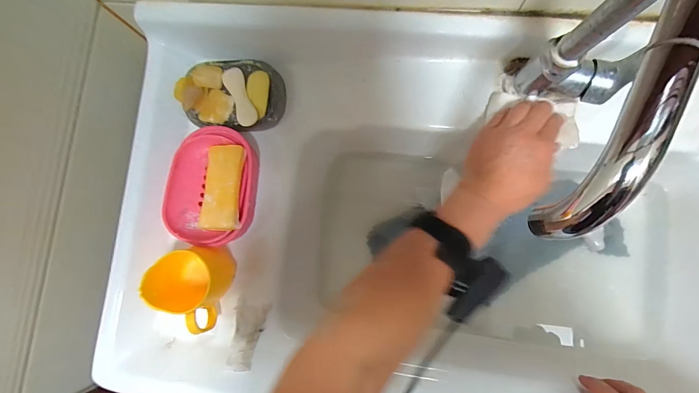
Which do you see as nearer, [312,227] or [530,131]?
[530,131]

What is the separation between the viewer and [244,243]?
435 millimetres

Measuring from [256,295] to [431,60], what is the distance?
0.384 metres

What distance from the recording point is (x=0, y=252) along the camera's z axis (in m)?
0.314

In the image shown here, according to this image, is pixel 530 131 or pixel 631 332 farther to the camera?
pixel 631 332

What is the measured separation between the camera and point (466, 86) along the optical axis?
406 millimetres

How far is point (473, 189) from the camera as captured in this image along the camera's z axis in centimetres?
33.4

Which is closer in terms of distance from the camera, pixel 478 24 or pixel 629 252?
pixel 478 24

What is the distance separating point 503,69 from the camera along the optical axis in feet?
1.316

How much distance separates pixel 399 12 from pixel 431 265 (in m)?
0.289

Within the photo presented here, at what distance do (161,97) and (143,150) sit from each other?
78 millimetres

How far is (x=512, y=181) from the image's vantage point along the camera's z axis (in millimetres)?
327

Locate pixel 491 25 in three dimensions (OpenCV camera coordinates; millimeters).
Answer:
(159, -192, 358)

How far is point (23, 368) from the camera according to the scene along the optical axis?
38.4 cm

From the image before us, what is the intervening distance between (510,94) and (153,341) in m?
0.553

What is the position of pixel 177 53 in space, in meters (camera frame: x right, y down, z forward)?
(-0.241, -0.199, 0.447)

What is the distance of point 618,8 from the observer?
0.742ft

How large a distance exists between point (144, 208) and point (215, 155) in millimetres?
122

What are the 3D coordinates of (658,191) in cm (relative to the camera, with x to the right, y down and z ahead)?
(44.8, -0.8, 46.3)

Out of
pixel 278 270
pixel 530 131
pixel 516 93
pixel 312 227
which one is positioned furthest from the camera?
pixel 312 227

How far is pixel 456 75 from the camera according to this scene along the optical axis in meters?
0.408

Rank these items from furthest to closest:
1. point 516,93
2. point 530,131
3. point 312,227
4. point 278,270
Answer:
point 312,227, point 278,270, point 516,93, point 530,131

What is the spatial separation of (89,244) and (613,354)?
792 millimetres
